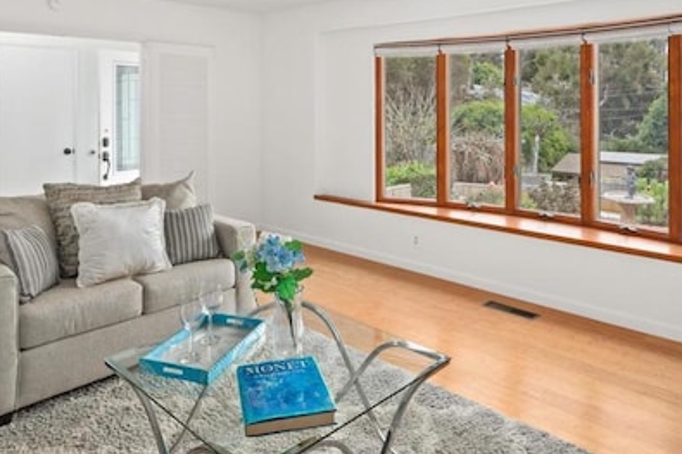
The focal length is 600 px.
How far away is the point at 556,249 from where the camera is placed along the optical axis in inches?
167

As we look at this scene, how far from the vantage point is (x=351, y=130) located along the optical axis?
19.2 feet

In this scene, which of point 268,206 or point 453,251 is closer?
point 453,251

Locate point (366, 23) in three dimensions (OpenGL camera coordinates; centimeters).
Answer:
(23, 184, -540)

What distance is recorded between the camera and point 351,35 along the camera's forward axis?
18.7 feet

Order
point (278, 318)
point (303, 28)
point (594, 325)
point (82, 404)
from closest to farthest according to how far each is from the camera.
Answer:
point (278, 318) → point (82, 404) → point (594, 325) → point (303, 28)

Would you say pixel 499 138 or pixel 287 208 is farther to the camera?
pixel 287 208

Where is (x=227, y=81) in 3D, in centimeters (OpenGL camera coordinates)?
(-118, 151, -622)

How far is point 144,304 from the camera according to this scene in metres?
3.04

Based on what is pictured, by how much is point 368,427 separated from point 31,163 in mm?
4414

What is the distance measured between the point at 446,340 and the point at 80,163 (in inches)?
158

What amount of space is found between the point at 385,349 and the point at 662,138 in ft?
9.56

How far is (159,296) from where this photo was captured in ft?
10.1

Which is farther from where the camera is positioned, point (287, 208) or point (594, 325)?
point (287, 208)

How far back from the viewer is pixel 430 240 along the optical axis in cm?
509

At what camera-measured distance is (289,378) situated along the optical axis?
188 cm

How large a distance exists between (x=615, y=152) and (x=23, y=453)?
4040 millimetres

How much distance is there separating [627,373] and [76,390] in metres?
2.79

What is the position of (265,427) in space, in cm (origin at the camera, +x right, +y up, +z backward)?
(-21, -55, -166)

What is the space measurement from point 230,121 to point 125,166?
1169mm

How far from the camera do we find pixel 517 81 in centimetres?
479

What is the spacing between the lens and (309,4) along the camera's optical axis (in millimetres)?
5835

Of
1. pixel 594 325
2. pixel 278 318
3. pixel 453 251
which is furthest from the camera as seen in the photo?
pixel 453 251
